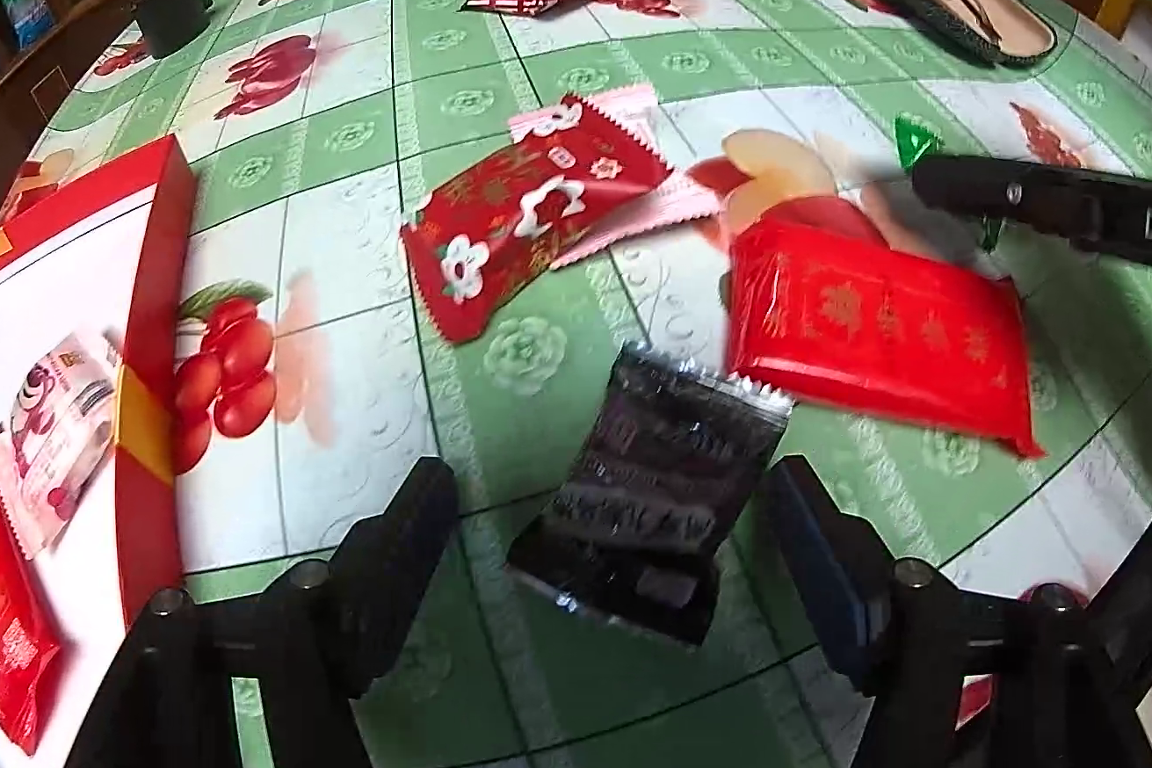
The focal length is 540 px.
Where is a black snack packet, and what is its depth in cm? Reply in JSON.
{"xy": [673, 458], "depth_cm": 10.7}
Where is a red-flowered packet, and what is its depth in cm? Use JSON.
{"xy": [493, 228], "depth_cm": 14.0}
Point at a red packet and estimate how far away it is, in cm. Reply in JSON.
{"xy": [835, 319], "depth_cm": 13.4}
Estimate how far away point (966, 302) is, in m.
0.139
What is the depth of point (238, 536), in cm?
11.0
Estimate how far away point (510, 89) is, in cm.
21.7
